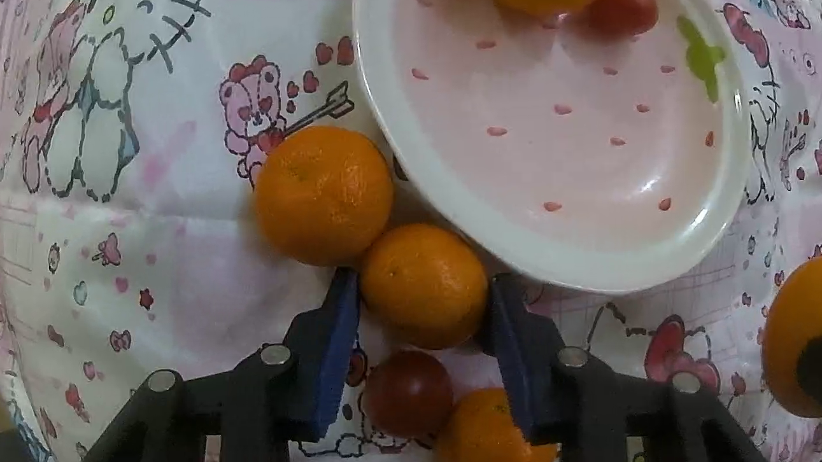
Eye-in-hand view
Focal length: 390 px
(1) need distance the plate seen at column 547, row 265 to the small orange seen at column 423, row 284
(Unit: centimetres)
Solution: 4.4 cm
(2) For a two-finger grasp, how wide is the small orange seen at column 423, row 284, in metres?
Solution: 0.041 m
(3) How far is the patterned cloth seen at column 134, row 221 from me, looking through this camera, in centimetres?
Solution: 10.6 cm
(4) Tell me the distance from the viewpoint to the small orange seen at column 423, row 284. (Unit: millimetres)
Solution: 106 mm
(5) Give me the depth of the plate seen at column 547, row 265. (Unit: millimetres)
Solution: 122 mm
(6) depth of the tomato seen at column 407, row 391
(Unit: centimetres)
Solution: 11.3 cm
